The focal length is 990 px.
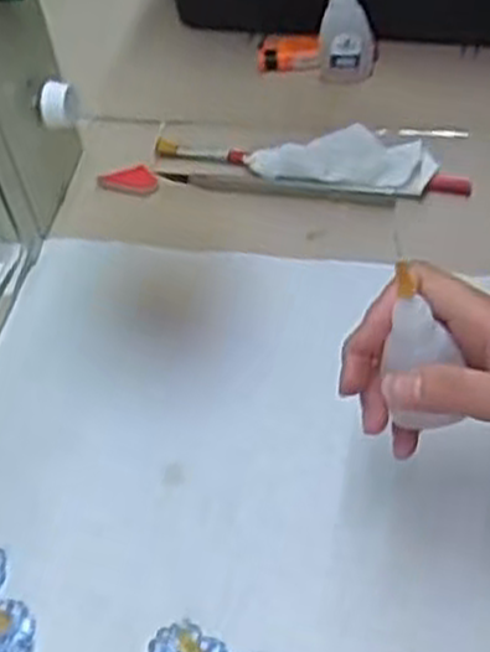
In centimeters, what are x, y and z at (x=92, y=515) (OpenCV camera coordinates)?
(-7.0, 8.8, 46.1)

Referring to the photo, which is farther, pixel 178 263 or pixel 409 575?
pixel 178 263

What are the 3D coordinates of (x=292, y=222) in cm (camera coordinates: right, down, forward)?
(2.8, -6.1, 58.5)

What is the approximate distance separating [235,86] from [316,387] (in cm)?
27.2

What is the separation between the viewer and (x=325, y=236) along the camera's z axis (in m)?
0.576

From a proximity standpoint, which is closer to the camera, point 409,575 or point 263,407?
point 409,575

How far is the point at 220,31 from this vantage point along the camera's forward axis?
2.346 feet

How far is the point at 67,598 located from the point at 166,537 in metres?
0.050

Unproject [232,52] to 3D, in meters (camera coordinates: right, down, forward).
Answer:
(-0.008, -0.195, 0.715)

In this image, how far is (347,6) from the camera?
2.036 feet

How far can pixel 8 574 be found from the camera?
0.444 m

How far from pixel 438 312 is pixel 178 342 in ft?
0.538

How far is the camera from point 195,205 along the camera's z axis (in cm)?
60.5

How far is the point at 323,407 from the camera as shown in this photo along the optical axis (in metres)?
0.476

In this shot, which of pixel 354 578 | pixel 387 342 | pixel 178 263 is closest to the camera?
pixel 387 342

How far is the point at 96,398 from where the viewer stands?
0.495 metres

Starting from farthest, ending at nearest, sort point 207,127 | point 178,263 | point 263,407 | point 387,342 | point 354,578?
point 207,127 → point 178,263 → point 263,407 → point 354,578 → point 387,342

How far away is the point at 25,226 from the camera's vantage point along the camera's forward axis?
0.566 meters

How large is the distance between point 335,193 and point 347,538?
21.8 cm

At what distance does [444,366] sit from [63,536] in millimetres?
195

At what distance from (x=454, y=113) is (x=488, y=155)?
1.92 inches

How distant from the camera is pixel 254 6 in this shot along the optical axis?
0.672 metres

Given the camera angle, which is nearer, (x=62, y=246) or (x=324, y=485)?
(x=324, y=485)
